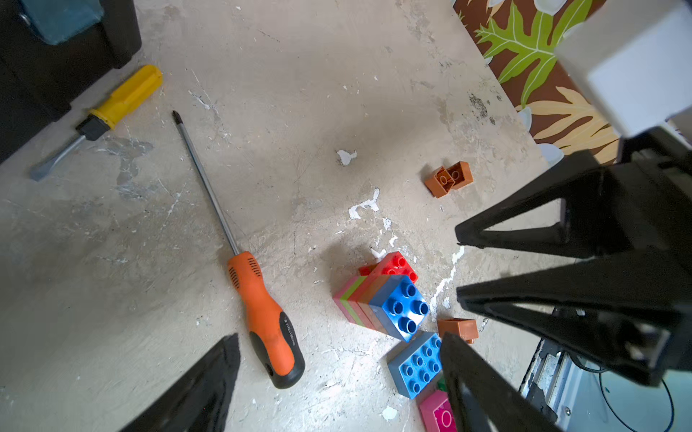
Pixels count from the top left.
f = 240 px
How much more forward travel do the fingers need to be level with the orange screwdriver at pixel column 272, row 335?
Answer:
67mm
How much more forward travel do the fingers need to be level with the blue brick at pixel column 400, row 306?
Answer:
63mm
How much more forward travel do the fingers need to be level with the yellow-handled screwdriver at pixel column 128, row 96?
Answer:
169mm
